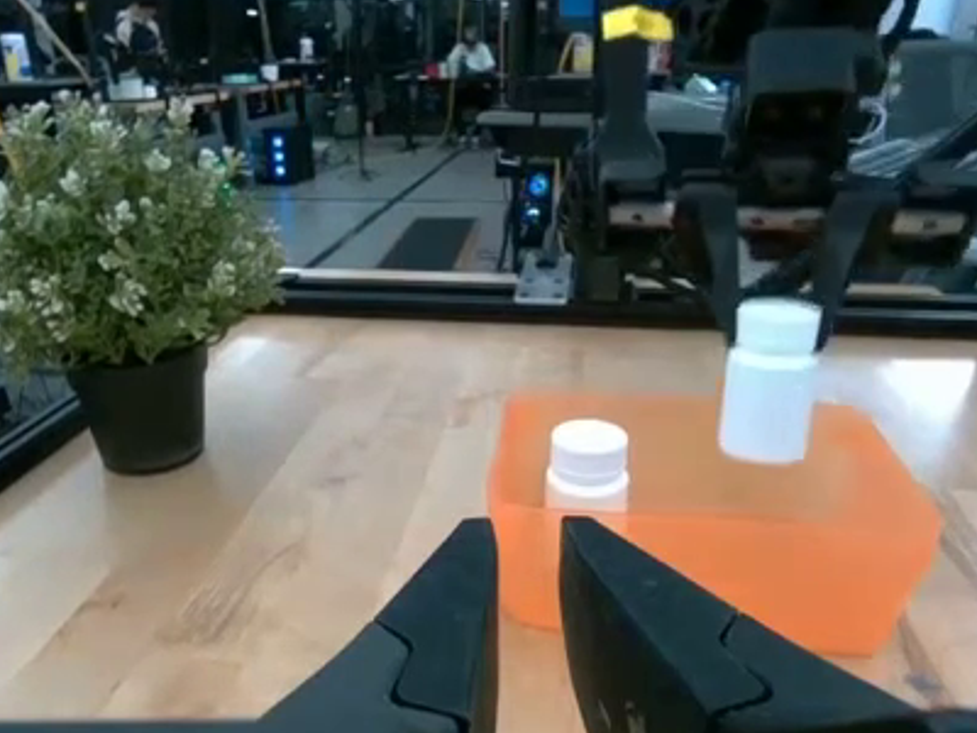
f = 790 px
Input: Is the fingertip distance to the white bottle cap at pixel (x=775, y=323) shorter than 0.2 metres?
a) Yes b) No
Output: b)
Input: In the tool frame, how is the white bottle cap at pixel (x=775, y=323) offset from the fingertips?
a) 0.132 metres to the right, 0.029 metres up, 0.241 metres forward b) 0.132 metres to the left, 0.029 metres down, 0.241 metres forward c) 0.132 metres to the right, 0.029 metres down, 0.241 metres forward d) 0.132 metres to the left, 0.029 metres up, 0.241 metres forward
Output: c)
